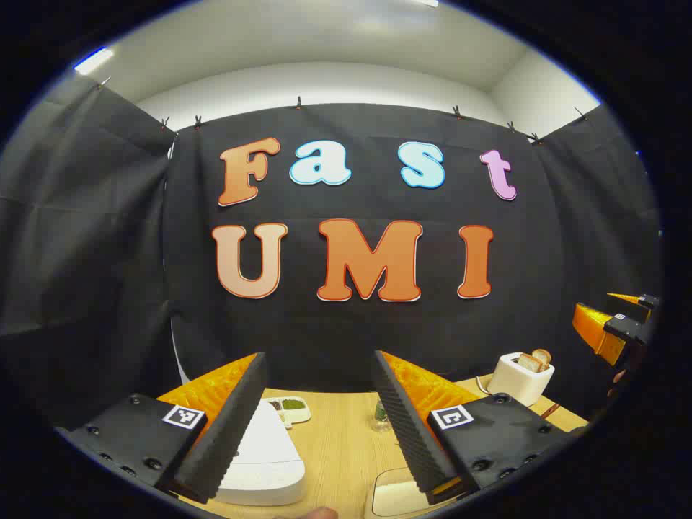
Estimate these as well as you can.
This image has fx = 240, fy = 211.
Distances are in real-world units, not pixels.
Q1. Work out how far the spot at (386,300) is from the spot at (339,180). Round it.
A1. ~55 cm.

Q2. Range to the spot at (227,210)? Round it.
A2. ~88 cm.

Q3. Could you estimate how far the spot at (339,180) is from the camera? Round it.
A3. ~86 cm.

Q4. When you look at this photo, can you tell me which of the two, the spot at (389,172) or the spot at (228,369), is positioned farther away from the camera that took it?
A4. The spot at (389,172).

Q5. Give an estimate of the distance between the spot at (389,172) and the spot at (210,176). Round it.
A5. ~81 cm.

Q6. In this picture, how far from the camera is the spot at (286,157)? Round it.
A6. ~88 cm.

